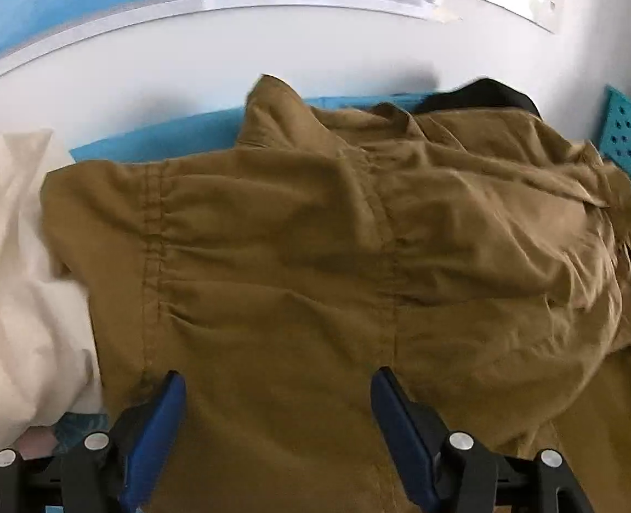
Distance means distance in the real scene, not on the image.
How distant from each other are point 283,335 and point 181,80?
0.23 m

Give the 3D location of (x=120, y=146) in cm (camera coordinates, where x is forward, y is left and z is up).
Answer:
(24.4, 16.2, 9.9)

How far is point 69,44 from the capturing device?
169 mm

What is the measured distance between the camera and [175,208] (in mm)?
125

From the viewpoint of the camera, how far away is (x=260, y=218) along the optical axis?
13.1 cm

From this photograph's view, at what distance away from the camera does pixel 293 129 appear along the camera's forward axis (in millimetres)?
218

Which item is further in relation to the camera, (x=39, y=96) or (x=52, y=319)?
(x=39, y=96)

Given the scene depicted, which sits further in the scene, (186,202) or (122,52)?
(122,52)

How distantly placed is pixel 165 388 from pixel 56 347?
0.05m

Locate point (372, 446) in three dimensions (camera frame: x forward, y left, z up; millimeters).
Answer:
(117, -24, -74)

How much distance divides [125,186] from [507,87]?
1.220 feet

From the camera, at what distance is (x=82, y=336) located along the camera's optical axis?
0.10 metres

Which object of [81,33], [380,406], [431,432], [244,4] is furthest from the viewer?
[244,4]

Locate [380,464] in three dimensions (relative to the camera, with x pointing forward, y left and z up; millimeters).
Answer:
(114, -28, -81)

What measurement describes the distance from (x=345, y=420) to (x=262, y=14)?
292 millimetres

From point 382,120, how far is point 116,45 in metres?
0.23

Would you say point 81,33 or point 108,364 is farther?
point 81,33

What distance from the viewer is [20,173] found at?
0.13m

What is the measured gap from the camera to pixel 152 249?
12.3 cm

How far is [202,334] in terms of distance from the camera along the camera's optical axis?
4.78 inches

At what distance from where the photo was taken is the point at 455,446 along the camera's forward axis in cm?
6.7

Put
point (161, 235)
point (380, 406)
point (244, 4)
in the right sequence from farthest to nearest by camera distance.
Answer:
point (244, 4) > point (161, 235) > point (380, 406)

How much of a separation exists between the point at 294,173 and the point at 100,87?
0.20 metres
